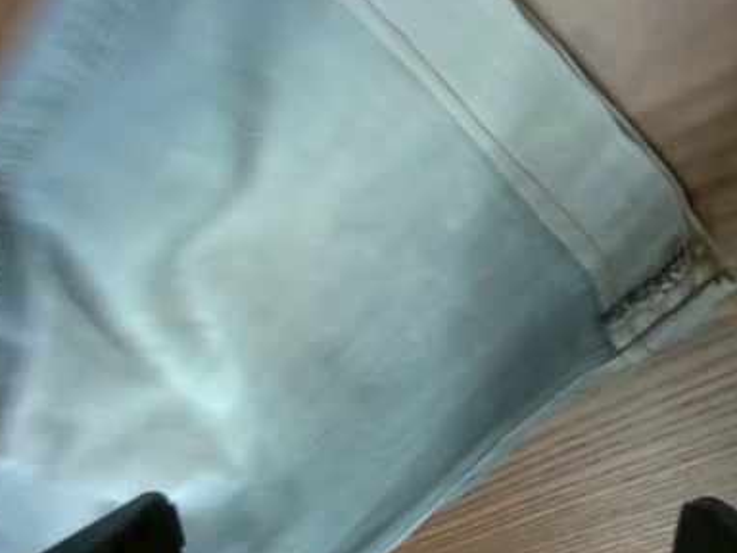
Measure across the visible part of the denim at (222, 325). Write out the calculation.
Actual size ≈ 25.1 cm
Edges: (15, 49), (390, 548)
Size in pixels = √((390 − 15)² + (548 − 49)²) = 624 px
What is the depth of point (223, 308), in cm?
25.1
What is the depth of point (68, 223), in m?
0.262
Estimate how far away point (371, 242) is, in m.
0.218
